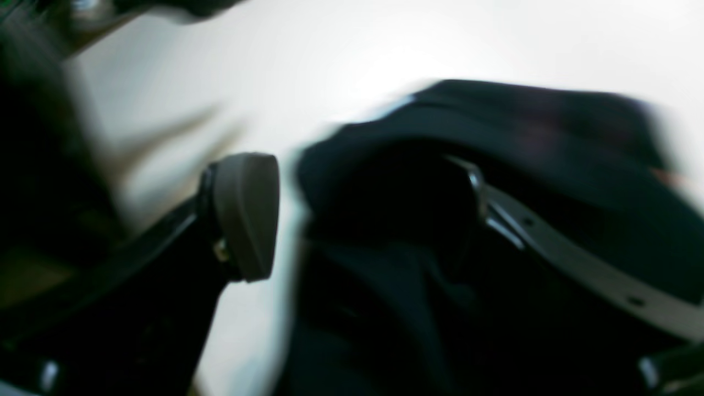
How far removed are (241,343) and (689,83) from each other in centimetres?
38.1

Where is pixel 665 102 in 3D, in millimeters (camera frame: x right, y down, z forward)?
(235, -72, 223)

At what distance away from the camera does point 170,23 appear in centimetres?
38.9

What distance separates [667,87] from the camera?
228mm

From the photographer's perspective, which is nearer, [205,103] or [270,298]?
[270,298]

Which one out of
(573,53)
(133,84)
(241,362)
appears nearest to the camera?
(241,362)

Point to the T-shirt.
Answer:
(495, 165)

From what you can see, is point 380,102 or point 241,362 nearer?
point 241,362

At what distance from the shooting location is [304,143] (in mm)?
261

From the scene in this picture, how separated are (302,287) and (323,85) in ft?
0.634

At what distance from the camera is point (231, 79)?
1.037ft

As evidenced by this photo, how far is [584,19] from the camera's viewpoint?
0.904ft

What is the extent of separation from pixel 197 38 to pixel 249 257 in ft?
1.261

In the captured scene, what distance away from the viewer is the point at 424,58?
28.5 centimetres

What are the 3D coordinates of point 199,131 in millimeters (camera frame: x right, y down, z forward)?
(-147, -65, 289)

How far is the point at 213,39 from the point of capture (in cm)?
35.6

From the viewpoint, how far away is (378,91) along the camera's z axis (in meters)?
0.275

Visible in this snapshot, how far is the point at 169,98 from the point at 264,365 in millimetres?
285
